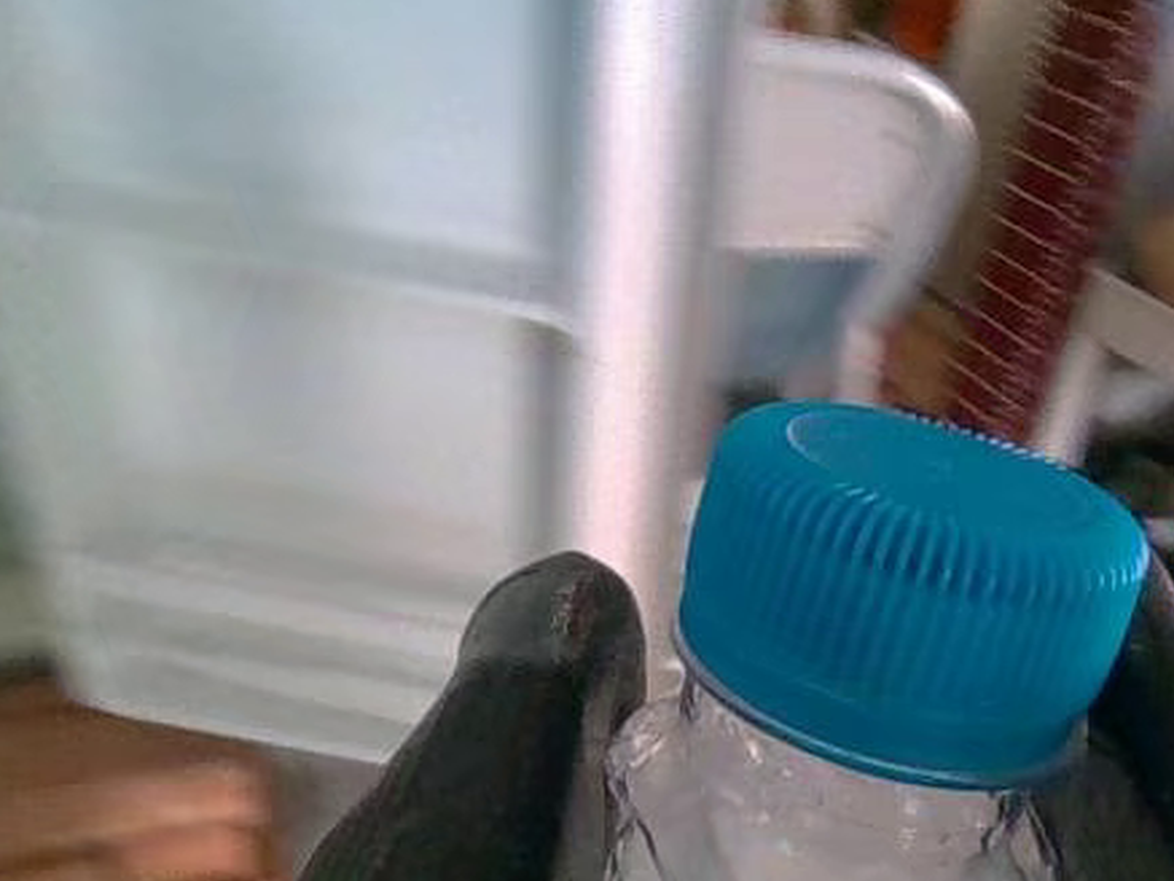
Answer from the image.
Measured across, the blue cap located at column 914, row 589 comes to 3 centimeters.
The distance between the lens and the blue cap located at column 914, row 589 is 6 centimeters.
